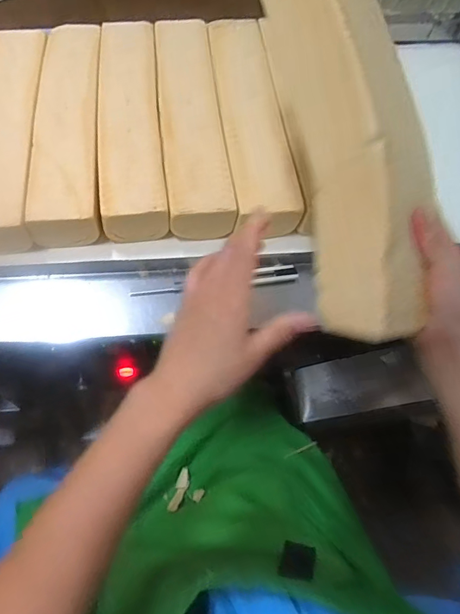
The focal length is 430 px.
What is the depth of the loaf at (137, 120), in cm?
57.9
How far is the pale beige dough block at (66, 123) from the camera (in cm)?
57.4
